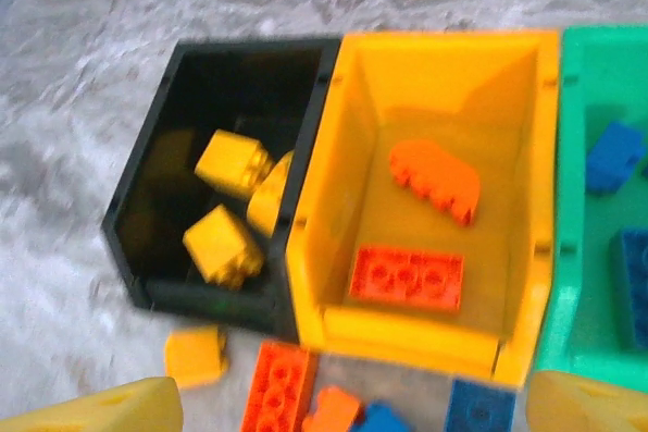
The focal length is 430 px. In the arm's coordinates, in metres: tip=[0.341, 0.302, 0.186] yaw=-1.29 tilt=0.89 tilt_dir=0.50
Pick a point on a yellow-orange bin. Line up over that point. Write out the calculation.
Yellow-orange bin: at (315, 190)
Spot straight below the gripper: (430, 410)
Gap right in the picture: about -0.041 m
Gap up in the picture: about 0.104 m
Picture right, in the arm's axes = (cos(yaw), sin(yaw)) = (cos(-1.29), sin(-1.29)) = (0.277, -0.961)
Picture up, in the arm's axes = (-sin(yaw), cos(yaw)) = (0.961, 0.277)
Move = gap right * picture right + gap up * picture up = -0.041 * (0.277, -0.961) + 0.104 * (0.961, 0.277) = (0.089, 0.068) m
Target = tip + move = (0.341, 0.302) + (0.089, 0.068) = (0.430, 0.370) m
Distance to move = sqrt(0.089^2 + 0.068^2) = 0.112 m
Lined up to begin with (within 0.02 m)? 0.112 >= 0.02, so no
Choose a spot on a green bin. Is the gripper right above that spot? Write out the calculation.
Green bin: at (565, 190)
Spot straight below the gripper: (430, 410)
Gap right in the picture: about 0.075 m
Gap up in the picture: about 0.087 m
Picture right, in the arm's axes = (cos(yaw), sin(yaw)) = (cos(-1.29), sin(-1.29)) = (0.277, -0.961)
Picture up, in the arm's axes = (-sin(yaw), cos(yaw)) = (0.961, 0.277)
Move = gap right * picture right + gap up * picture up = 0.075 * (0.277, -0.961) + 0.087 * (0.961, 0.277) = (0.104, -0.048) m
Target = tip + move = (0.341, 0.302) + (0.104, -0.048) = (0.445, 0.254) m
Distance to move = sqrt(0.104^2 + (-0.048)^2) = 0.115 m
Lined up (within 0.02 m)? 0.115 >= 0.02, so no
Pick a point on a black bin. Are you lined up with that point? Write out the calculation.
Black bin: at (141, 190)
Spot straight below the gripper: (430, 410)
Gap right in the picture: about -0.159 m
Gap up in the picture: about 0.128 m
Picture right, in the arm's axes = (cos(yaw), sin(yaw)) = (cos(-1.29), sin(-1.29)) = (0.277, -0.961)
Picture up, in the arm's axes = (-sin(yaw), cos(yaw)) = (0.961, 0.277)
Move = gap right * picture right + gap up * picture up = -0.159 * (0.277, -0.961) + 0.128 * (0.961, 0.277) = (0.079, 0.188) m
Target = tip + move = (0.341, 0.302) + (0.079, 0.188) = (0.420, 0.490) m
Distance to move = sqrt(0.079^2 + 0.188^2) = 0.204 m
Lined up (within 0.02 m)? 0.204 >= 0.02, so no
